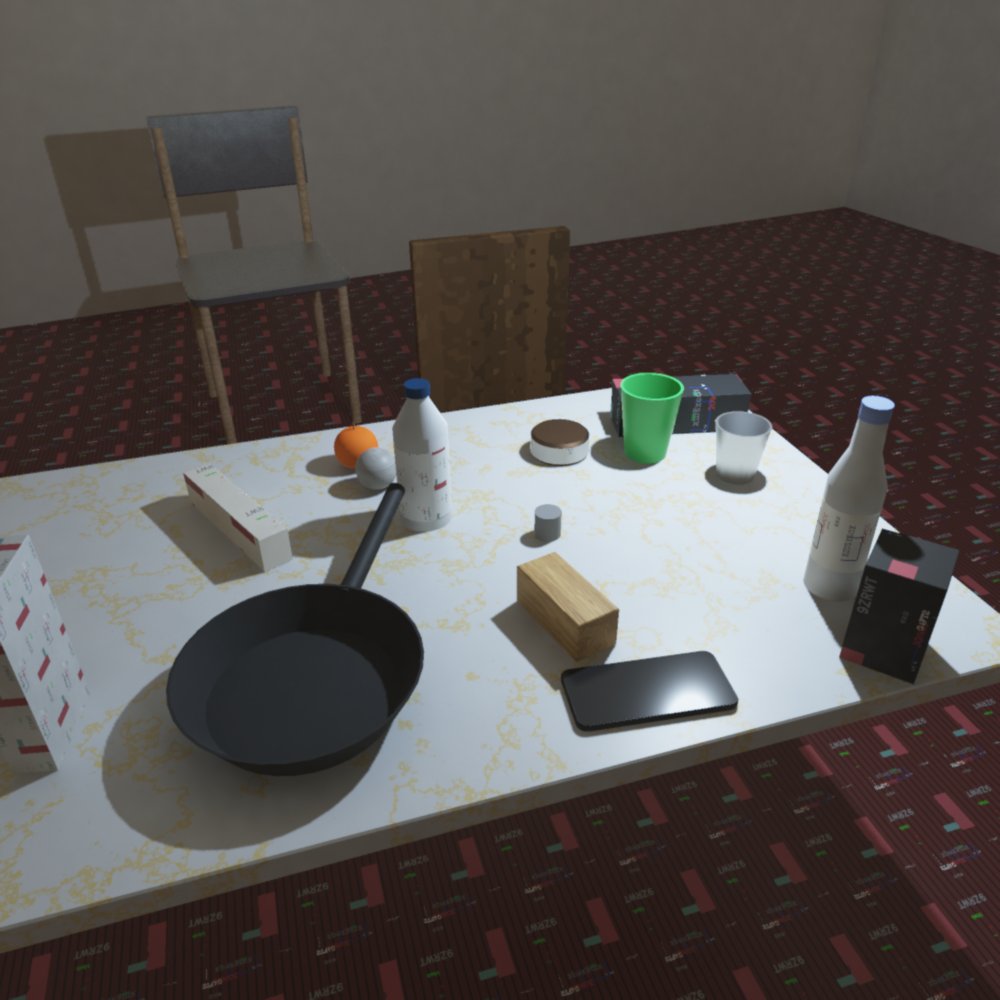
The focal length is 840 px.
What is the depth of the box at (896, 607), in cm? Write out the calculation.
True span ≈ 13.8 cm
Edges: (875, 670), (919, 539)
Span in the image = √((919 − 875)² + (670 − 539)²) = 138 px
Depth = focal length × true span ÷ span in the image = 840 × 13.8 ÷ 138 = 84.0 cm
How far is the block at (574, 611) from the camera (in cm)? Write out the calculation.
True span ≈ 12.7 cm
Edges: (525, 563), (609, 646)
Span in the image = √((609 − 525)² + (646 − 563)²) = 118 px
Depth = focal length × true span ÷ span in the image = 840 × 12.7 ÷ 118 = 90.4 cm
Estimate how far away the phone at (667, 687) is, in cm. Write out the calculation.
True span ≈ 16.1 cm
Edges: (568, 701), (727, 679)
Span in the image = √((727 − 568)² + (701 − 679)²) = 161 px
Depth = focal length × true span ÷ span in the image = 840 × 16.1 ÷ 161 = 84.0 cm
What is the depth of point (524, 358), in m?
2.547
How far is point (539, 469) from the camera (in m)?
1.180
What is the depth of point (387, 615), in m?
0.871
